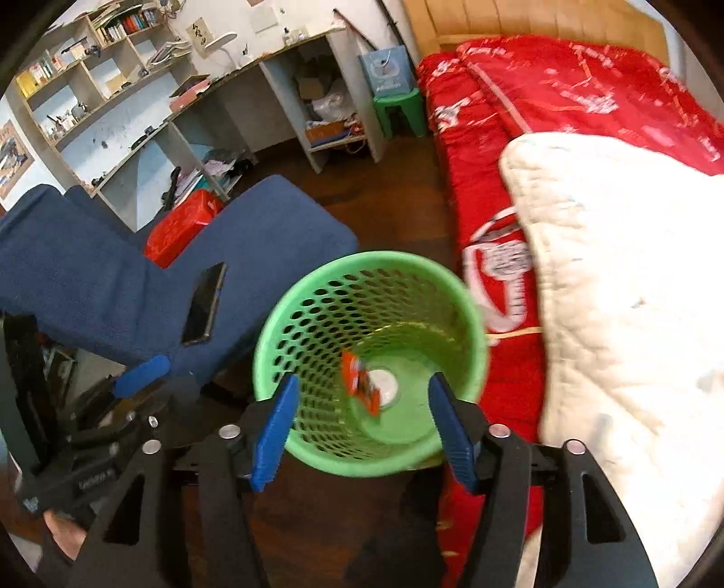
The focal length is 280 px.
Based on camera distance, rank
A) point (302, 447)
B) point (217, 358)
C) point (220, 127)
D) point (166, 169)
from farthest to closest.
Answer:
1. point (220, 127)
2. point (166, 169)
3. point (217, 358)
4. point (302, 447)

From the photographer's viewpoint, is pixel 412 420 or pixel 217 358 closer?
pixel 217 358

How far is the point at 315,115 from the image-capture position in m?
1.22

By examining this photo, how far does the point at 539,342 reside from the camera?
0.21 meters

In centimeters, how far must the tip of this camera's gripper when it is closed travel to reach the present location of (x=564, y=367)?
15.8

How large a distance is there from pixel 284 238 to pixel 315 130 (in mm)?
1127

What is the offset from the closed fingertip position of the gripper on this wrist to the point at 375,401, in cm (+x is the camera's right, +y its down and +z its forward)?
(2.5, 13.2, 35.1)

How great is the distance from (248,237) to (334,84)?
1.25 m

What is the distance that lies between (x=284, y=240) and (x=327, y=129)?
43.98 inches

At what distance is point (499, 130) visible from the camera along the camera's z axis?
40.5 cm

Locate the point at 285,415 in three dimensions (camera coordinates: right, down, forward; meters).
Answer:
(-0.028, 0.040, 0.096)

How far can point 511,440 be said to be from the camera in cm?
6.8

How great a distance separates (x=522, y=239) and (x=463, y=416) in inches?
10.71

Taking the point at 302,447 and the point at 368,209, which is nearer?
the point at 302,447

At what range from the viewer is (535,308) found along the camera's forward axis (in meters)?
0.23

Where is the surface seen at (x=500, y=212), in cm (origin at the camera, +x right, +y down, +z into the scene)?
(18.0, -12.3, 31.3)

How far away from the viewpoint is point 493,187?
0.35 m

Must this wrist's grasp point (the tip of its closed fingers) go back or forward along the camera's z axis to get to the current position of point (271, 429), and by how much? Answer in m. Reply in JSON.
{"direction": "back", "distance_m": 0.047}

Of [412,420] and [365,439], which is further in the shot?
[412,420]

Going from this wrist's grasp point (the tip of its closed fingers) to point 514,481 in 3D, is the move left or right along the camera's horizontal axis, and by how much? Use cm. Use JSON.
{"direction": "right", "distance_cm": 3.7}

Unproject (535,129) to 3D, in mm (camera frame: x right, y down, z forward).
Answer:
(286, -293, 320)

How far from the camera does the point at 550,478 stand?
0.185ft

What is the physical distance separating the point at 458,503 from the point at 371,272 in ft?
0.97

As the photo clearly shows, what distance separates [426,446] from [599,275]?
21.2 centimetres

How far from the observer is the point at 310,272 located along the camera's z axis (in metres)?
0.37

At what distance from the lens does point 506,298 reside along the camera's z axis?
264 millimetres

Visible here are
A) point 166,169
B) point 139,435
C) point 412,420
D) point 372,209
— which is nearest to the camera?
point 139,435
